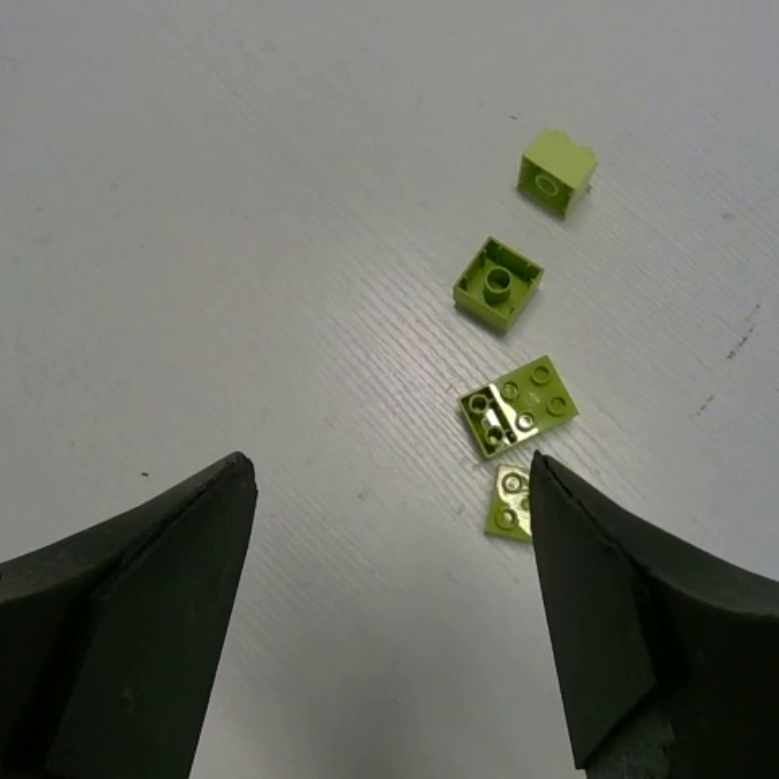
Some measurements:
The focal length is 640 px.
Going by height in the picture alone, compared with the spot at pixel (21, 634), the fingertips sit higher.
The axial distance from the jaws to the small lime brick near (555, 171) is 195 mm.
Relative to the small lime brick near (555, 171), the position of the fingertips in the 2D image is lower.
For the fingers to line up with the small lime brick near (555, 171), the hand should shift 71 mm to the right.
